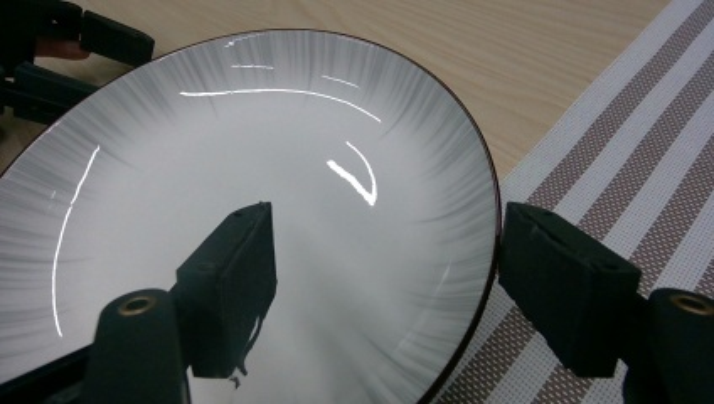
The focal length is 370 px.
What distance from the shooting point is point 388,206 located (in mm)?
148

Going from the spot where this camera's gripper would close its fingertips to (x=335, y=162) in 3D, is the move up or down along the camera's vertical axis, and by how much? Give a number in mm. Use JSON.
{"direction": "up", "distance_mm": 24}

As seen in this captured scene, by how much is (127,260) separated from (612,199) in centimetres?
21.6

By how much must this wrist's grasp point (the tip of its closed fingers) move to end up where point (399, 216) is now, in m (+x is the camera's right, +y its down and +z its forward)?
(0.008, -0.001, 0.030)

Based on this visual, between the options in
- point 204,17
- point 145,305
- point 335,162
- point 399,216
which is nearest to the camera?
point 145,305

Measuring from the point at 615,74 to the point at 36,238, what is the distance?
299 mm

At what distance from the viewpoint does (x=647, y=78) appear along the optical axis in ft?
0.67

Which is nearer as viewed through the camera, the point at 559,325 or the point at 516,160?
the point at 559,325

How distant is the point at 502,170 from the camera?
0.584 feet

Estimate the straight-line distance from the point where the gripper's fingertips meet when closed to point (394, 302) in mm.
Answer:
28

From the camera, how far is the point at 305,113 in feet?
0.57

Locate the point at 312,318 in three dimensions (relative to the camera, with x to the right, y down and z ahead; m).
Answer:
(-0.016, 0.042, 0.132)

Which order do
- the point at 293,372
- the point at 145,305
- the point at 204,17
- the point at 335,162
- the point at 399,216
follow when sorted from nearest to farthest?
the point at 145,305, the point at 293,372, the point at 399,216, the point at 335,162, the point at 204,17

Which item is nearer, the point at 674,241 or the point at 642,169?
the point at 674,241

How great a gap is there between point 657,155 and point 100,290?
256 mm

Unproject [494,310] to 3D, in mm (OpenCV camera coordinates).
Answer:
(54, 43, 142)

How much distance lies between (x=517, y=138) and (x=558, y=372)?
0.11 metres

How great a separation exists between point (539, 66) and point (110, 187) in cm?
23.9

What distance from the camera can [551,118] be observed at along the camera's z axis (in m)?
0.19

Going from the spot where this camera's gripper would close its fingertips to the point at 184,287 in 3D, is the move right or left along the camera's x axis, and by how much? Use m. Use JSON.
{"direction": "left", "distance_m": 0.039}

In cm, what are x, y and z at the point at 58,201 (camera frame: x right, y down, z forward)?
(-13.0, 0.0, 15.8)

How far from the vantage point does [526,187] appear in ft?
0.56

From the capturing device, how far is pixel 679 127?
0.18m

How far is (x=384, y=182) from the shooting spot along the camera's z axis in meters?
0.15

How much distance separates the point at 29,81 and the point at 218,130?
84 millimetres

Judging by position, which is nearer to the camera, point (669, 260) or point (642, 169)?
point (669, 260)

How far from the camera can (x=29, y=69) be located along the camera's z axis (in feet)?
0.54
